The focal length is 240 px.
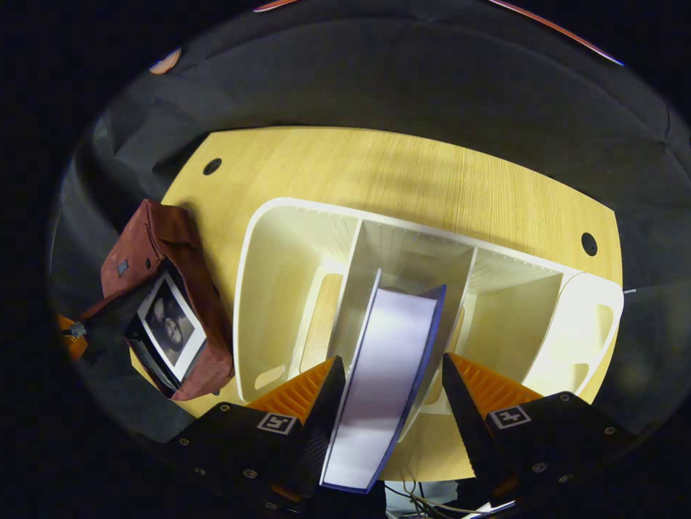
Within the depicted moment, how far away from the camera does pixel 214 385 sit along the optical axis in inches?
11.96

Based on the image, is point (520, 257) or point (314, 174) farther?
point (314, 174)

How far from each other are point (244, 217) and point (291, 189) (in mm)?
104

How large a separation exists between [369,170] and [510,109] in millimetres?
255

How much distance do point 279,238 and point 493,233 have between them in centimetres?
30.3

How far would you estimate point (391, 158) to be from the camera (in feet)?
1.202

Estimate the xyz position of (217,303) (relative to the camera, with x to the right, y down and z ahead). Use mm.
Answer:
(-224, 82, 350)

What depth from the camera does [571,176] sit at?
244 millimetres

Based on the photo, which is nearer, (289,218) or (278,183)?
(289,218)

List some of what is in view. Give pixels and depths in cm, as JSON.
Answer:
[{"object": "tabletop", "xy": [427, 173], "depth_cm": 34.7}]

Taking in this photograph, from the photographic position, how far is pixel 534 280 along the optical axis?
0.148 meters

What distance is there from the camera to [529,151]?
24.9cm

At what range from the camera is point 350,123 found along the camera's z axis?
377 mm

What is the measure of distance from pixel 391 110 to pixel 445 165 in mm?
144

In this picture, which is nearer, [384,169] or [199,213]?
[384,169]

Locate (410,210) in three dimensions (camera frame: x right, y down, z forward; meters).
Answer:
(0.097, -0.085, 0.336)

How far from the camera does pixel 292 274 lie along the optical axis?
0.863 feet

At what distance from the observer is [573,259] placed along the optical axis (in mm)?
259
